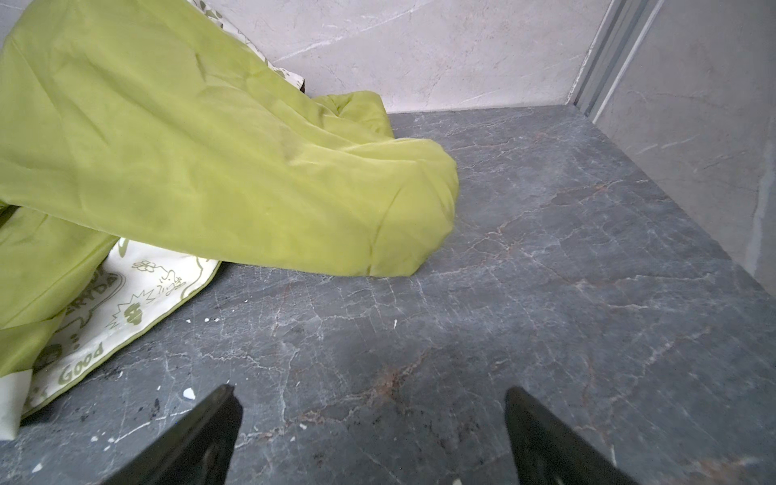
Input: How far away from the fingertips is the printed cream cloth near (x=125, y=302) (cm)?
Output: Approx. 21.4 cm.
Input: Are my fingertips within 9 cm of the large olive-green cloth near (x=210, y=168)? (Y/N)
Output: N.
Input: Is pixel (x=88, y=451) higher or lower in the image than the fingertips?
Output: Lower.
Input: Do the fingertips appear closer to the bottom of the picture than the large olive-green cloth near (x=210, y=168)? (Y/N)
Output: Y.
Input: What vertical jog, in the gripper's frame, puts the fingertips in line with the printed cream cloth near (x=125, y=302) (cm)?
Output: Down by 4.2 cm.
